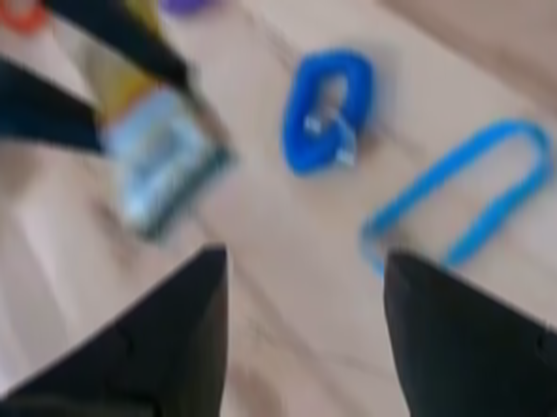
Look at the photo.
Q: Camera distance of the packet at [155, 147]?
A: 0.169 meters
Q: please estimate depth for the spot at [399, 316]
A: 0.100 meters
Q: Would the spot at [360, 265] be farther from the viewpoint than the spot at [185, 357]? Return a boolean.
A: True
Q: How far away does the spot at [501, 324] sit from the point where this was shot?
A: 0.078 meters
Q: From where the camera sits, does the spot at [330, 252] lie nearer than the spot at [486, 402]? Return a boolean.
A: False
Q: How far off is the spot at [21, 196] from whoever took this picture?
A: 0.372 meters
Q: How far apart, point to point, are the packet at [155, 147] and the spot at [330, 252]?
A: 0.104 meters
